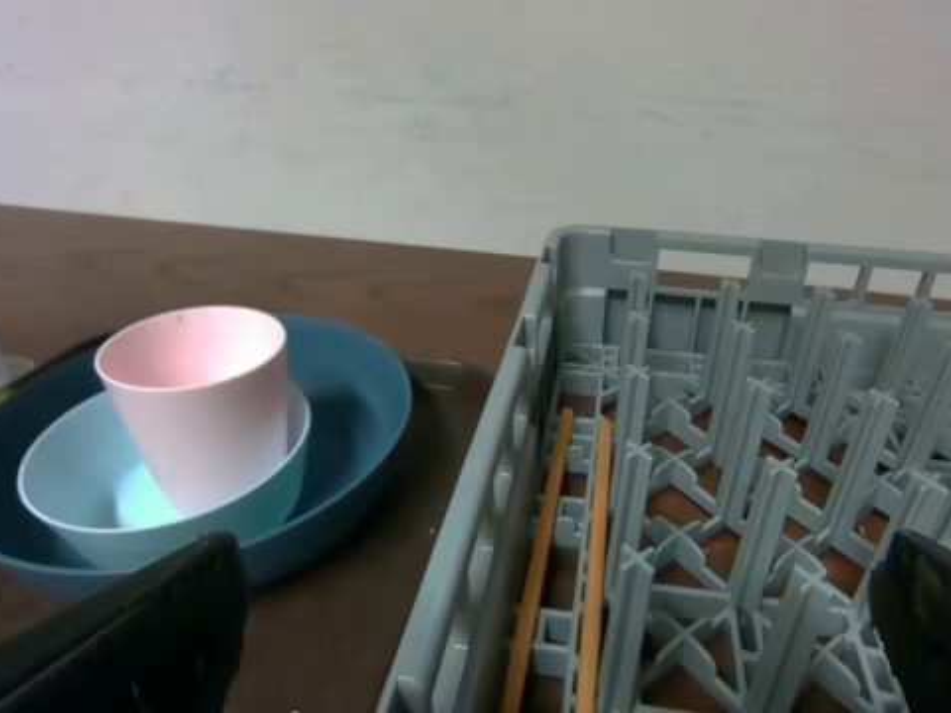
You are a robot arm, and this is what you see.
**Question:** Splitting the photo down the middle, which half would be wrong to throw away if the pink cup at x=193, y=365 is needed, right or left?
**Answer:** left

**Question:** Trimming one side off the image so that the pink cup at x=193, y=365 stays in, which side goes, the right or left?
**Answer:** right

